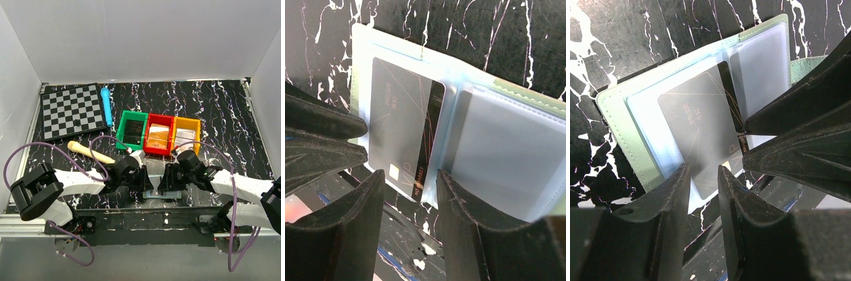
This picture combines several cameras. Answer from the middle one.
Question: For this image, determine the depth of the dark card located at (400, 117).
Answer: roughly 0.147 m

Question: From the camera's point of view, which is nearer: the point at (508, 99) or the point at (464, 206)?
Answer: the point at (464, 206)

Question: does the point at (356, 121) sit closer to the lens than the point at (506, 113) does
Answer: no

Question: nearer the camera? the point at (509, 43) or the point at (352, 146)
Answer: the point at (509, 43)

